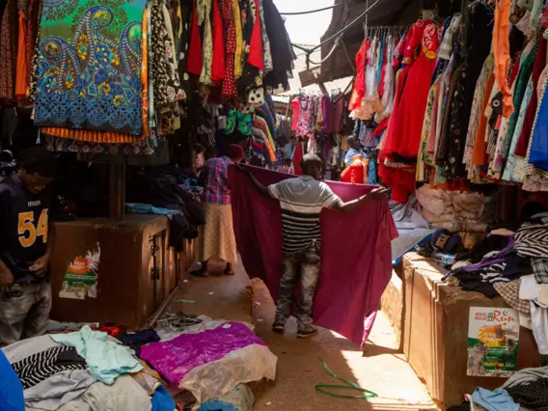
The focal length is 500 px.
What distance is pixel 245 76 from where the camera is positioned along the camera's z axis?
13.4 feet

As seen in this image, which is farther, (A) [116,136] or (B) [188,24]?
(B) [188,24]

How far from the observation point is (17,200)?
3.29 meters

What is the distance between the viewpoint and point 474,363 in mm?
3599

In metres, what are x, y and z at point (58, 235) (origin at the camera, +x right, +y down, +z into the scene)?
(-1.90, 0.27, 4.38)

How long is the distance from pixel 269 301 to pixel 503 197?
333 centimetres

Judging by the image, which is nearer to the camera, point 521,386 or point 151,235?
point 521,386

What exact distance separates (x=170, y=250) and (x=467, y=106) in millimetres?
3443

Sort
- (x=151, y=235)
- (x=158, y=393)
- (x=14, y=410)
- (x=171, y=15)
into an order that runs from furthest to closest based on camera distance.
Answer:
(x=151, y=235), (x=171, y=15), (x=158, y=393), (x=14, y=410)

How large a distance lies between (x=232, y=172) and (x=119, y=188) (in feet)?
4.68

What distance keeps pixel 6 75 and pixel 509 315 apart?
410 cm

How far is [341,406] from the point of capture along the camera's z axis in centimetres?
396

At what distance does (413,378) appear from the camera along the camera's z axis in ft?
14.7

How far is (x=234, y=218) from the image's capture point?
5.74m

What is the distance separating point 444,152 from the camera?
4.21 metres

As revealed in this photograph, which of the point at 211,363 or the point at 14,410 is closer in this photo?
the point at 14,410

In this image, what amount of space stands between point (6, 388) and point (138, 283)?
2908mm

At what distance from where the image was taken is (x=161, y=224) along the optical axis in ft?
16.7

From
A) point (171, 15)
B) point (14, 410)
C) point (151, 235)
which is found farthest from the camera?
point (151, 235)

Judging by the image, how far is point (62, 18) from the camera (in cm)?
322

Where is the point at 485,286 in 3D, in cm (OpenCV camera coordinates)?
(155, 59, 365)

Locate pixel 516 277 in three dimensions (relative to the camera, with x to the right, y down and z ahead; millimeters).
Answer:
(1733, 513, 3569)

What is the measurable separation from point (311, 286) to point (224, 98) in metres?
2.24
